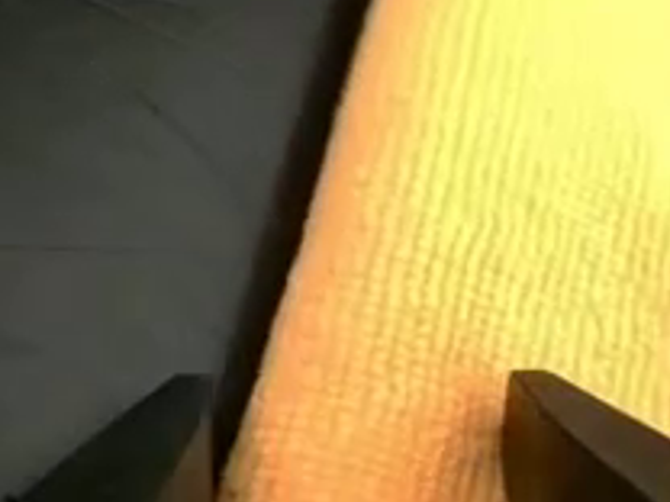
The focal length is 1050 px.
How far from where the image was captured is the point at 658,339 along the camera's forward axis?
0.436 feet

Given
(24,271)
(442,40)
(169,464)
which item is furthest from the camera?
(442,40)

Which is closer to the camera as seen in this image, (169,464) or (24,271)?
(169,464)

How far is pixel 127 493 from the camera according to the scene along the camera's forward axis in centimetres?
7.6

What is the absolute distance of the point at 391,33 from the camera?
133 millimetres

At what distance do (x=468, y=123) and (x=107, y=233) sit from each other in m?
0.046

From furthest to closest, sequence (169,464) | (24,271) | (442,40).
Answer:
(442,40) > (24,271) > (169,464)

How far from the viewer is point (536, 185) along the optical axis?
0.131 m

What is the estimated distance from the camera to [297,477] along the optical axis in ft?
0.355

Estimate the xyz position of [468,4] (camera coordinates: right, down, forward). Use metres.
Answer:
(0.017, -0.032, 0.136)

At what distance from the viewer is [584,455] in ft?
0.286

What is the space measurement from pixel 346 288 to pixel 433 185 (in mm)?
18

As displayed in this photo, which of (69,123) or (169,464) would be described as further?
(69,123)

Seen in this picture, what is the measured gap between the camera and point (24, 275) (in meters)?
0.109

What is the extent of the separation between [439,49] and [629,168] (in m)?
0.029

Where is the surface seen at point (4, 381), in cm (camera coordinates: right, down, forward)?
(-3.3, 1.3, 10.4)

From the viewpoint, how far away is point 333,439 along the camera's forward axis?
11.1 centimetres

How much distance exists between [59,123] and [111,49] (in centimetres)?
1.2

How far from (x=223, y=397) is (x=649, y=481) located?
4.9 cm

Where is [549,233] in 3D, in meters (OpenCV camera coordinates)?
(0.026, -0.002, 0.130)

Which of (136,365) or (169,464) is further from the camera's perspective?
(136,365)

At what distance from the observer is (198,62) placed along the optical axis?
0.128 metres

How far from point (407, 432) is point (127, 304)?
0.109ft
